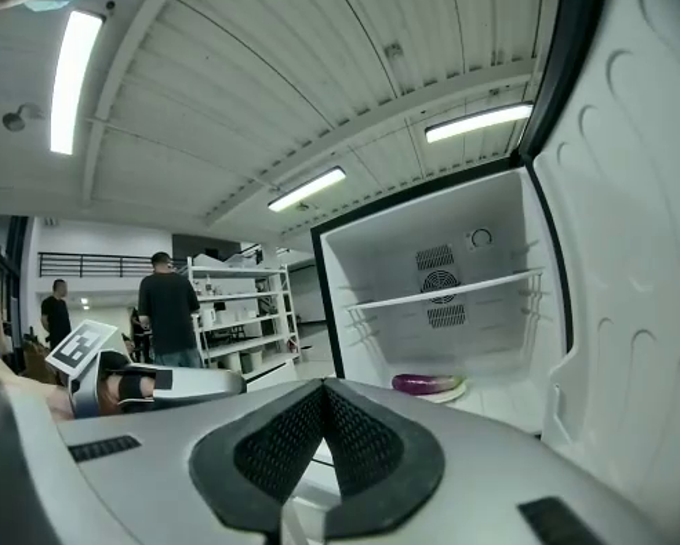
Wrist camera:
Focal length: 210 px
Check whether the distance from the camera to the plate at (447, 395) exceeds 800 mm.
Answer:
No.
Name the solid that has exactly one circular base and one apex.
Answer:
A cone
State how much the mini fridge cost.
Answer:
I can't tell the fridge's price from the photo.
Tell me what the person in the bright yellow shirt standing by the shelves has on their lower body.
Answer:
The person by the shelves is wearing a black shirt, not a yellow one, with blue jeans.
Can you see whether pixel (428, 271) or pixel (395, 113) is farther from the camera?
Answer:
Pixel (395, 113).
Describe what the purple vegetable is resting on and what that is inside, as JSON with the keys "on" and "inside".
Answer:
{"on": "white plate", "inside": "open fridge"}
